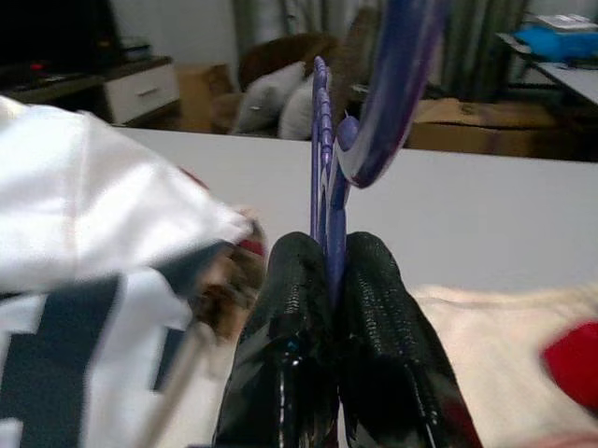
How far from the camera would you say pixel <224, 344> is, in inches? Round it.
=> About 8 in from the camera.
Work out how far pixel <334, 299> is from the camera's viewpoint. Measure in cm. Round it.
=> Maybe 7 cm.
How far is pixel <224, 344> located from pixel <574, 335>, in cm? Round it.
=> My estimate is 20 cm.
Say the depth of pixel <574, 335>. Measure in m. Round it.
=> I'd say 0.22 m.
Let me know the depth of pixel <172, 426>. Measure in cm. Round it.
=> About 16 cm from the camera.
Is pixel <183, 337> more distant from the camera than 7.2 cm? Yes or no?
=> Yes.
